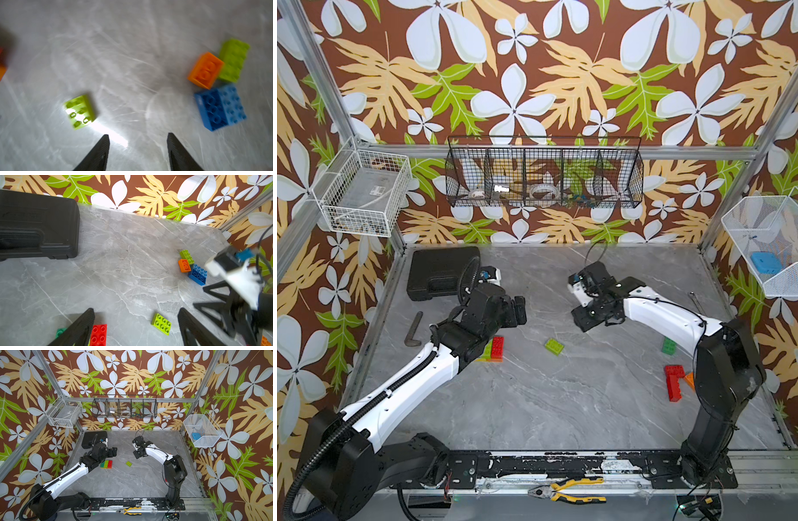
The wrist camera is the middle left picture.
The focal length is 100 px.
<question>Estimate the loose lime brick seen at (161,324)'s real width, not how big it looks in the image. Report lengths in centimeters. Answer in JSON.</question>
<answer>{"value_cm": 3.2}</answer>
